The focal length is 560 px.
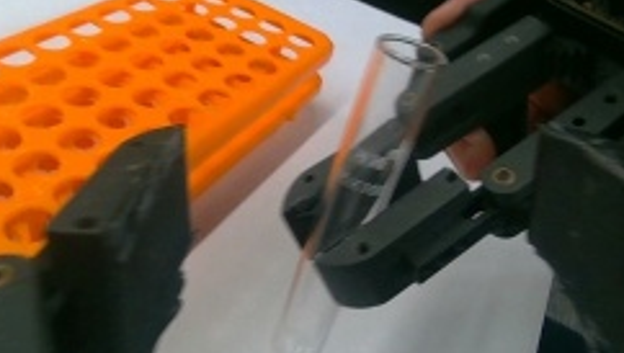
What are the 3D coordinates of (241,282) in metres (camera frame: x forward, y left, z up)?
(0.261, 0.033, -0.049)

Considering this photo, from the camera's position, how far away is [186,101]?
273mm

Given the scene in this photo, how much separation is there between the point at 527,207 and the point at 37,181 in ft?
0.584

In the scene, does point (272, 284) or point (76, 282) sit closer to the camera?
point (76, 282)

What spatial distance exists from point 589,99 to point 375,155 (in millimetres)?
58

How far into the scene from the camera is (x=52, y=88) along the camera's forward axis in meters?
0.256

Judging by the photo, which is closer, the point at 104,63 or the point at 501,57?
the point at 501,57

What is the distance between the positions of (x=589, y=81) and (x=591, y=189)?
0.085m

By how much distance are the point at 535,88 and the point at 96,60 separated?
8.56 inches

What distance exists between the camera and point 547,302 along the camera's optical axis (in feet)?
0.961

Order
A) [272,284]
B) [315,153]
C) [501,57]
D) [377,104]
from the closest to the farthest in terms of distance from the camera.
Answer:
[377,104], [501,57], [272,284], [315,153]

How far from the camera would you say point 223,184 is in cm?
30.6

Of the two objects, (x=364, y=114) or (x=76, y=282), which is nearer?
(x=76, y=282)

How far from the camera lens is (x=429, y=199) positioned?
5.03 inches

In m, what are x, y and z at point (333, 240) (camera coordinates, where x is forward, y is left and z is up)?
(0.131, -0.005, -0.015)

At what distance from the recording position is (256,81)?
300 millimetres

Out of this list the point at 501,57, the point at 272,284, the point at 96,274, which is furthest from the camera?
the point at 272,284

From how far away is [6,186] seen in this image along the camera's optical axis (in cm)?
21.2

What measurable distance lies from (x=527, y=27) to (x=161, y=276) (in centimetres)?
12.4

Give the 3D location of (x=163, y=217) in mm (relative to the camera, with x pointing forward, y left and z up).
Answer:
(89, 24, -6)

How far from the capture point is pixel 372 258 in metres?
0.124

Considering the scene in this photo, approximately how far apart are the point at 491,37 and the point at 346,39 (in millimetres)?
303

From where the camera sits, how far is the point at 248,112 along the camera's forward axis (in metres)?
0.284
